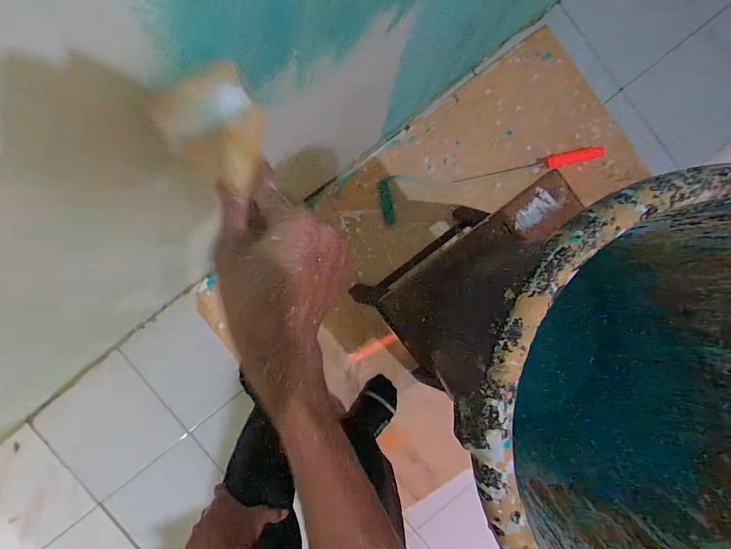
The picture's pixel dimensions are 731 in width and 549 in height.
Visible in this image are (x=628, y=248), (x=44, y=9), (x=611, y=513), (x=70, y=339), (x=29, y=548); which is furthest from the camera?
(x=29, y=548)

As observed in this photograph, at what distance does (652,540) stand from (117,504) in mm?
1263

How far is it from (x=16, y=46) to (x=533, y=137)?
1163mm

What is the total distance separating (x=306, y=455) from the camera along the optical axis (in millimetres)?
264

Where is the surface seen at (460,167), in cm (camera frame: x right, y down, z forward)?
(26.3, -29.5, 109.8)

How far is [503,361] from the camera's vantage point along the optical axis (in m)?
0.209

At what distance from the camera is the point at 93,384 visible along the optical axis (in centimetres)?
106.0

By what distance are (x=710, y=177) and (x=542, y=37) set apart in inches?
41.92

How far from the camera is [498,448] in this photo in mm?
209

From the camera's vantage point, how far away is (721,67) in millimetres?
950

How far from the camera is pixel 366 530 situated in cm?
28.2

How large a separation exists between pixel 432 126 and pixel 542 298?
3.220ft

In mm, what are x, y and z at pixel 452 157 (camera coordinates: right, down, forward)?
(240, -322, 1094)

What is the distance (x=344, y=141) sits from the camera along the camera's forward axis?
102.1 centimetres

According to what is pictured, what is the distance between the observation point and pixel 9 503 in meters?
1.061

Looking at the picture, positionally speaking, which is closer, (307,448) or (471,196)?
(307,448)

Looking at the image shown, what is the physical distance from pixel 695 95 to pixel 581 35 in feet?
1.631

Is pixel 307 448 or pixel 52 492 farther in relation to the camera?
pixel 52 492

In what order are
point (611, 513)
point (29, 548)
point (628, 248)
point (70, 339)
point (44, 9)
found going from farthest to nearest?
point (29, 548) > point (70, 339) > point (628, 248) > point (611, 513) > point (44, 9)

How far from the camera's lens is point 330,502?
0.273 metres

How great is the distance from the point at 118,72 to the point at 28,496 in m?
1.317

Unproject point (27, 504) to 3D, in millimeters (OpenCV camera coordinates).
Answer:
(-904, 614, 1068)
